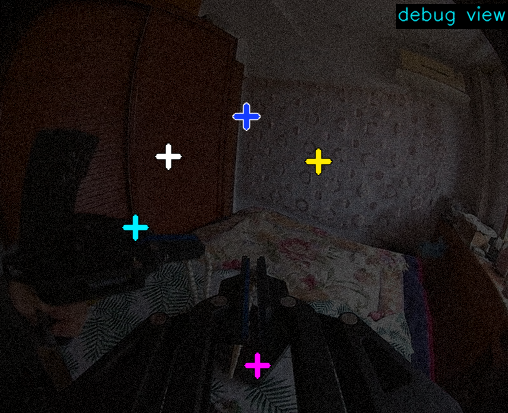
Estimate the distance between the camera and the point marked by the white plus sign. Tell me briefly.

0.976 m or so.

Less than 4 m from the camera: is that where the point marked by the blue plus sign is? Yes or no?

yes

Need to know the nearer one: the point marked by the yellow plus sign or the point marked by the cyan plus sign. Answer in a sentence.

It's the point marked by the cyan plus sign.

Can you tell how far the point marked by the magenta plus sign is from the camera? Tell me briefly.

0.254 m or so.

